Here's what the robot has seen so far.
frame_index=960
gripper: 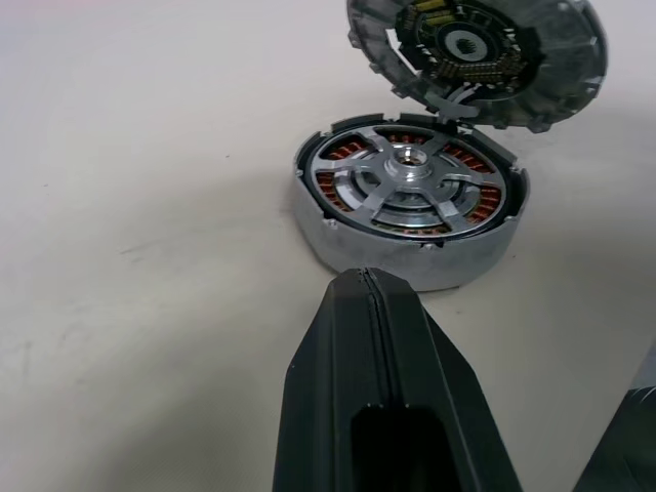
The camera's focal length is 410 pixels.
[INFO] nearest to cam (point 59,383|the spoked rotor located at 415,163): point 59,383
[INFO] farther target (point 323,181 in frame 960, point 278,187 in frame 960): point 278,187 in frame 960
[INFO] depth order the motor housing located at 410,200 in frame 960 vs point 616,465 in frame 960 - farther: the motor housing located at 410,200 in frame 960
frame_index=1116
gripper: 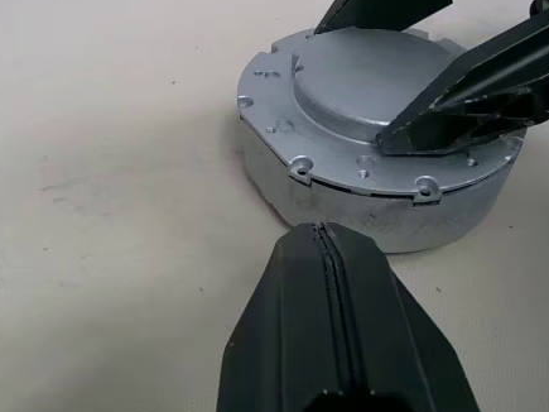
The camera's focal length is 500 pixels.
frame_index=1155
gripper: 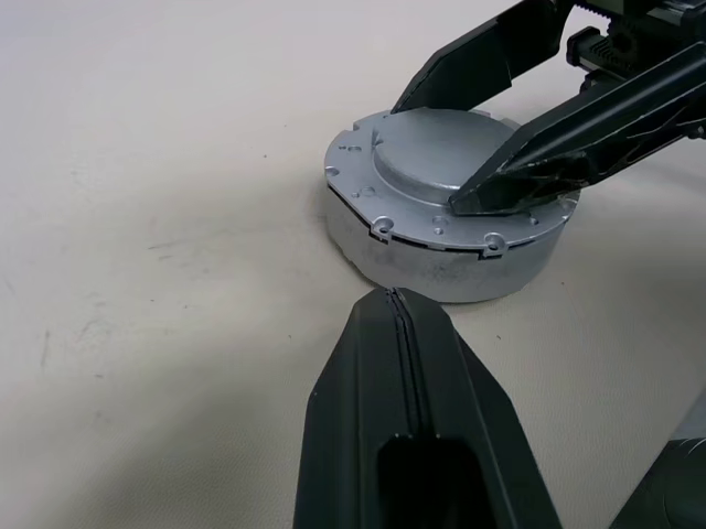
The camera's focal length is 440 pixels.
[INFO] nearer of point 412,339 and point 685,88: point 412,339
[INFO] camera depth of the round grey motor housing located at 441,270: 13.6 centimetres
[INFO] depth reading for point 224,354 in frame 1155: 13.2 centimetres
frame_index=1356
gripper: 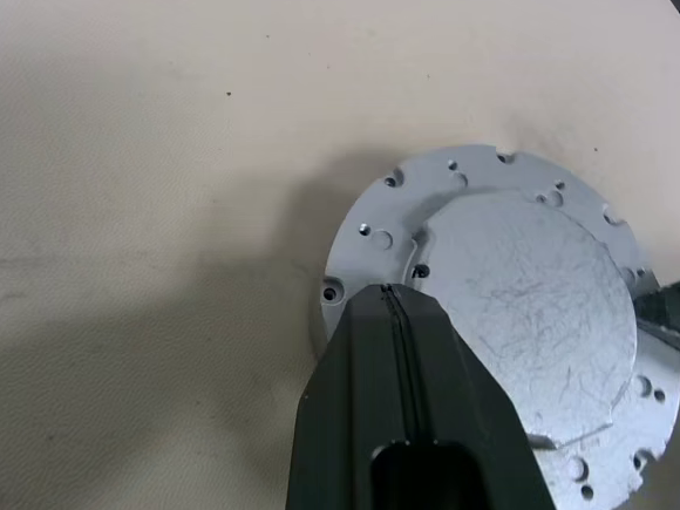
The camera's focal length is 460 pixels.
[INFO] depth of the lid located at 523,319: 10.7 centimetres
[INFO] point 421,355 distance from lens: 6.6 centimetres
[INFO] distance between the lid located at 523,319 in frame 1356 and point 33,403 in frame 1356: 11.0 centimetres
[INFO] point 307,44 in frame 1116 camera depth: 15.8 centimetres
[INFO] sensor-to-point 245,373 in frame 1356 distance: 11.8 centimetres
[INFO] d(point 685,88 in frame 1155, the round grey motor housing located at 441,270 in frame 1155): 7.8 centimetres
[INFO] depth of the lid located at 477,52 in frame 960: 12.9 centimetres
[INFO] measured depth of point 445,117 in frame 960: 15.7 centimetres
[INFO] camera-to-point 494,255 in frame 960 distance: 14.2 centimetres
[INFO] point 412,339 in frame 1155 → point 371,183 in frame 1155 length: 8.8 centimetres
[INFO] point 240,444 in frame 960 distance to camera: 10.2 centimetres
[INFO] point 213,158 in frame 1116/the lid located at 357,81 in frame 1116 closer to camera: the lid located at 357,81 in frame 1116
